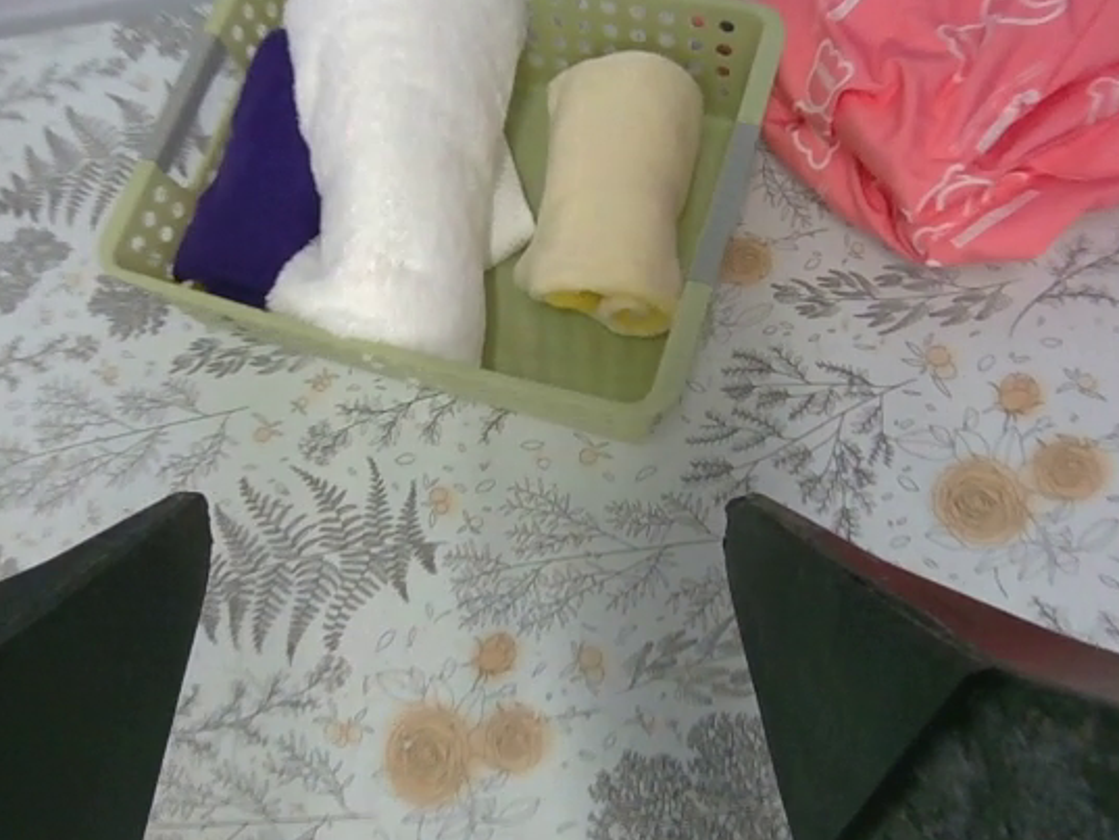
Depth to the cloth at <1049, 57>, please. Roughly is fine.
Depth: 384 mm.
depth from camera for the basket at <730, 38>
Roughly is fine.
Around 431 mm.
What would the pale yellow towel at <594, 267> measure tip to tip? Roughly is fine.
It measures roughly 130 mm.
